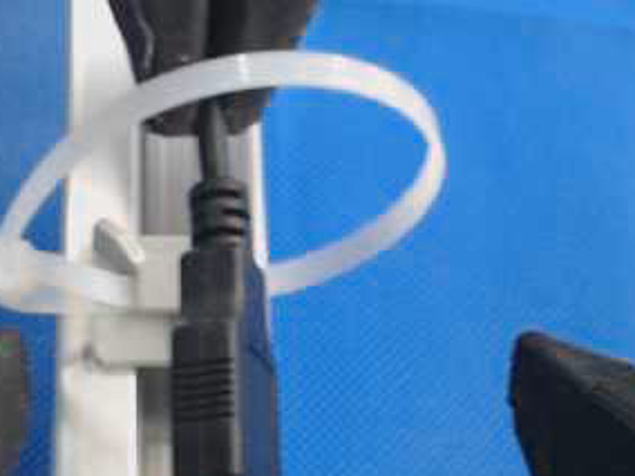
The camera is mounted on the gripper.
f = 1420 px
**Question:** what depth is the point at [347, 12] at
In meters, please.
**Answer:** ~0.274 m

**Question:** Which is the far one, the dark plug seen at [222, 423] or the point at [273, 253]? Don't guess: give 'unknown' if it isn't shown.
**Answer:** the point at [273, 253]

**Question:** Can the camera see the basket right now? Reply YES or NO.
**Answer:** NO

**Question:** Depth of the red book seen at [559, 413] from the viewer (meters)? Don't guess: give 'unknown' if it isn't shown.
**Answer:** unknown

